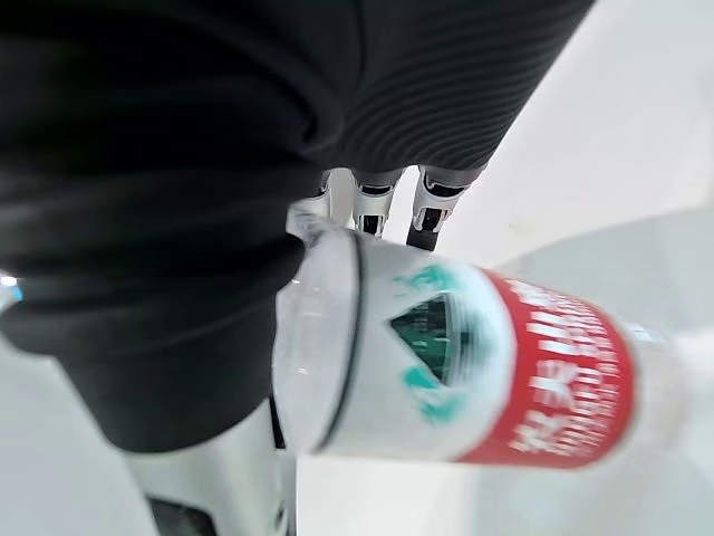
(1) Is it point column 108, row 238 or point column 362, row 149 that's farther from the camera? Reply in plain English.
Solution: Probably point column 362, row 149.
(2) Any idea how far point column 194, row 442 is from point column 140, row 469? Reply in plain English.
Solution: It comes to 1.3 centimetres.
(3) I'd like to know the distance between point column 196, row 462 and point column 108, row 238. Reply in plain English.
Solution: It's about 4.5 centimetres.
(4) Find the depth of point column 194, row 442. Reply in plain English.
Solution: Close to 6.3 centimetres.
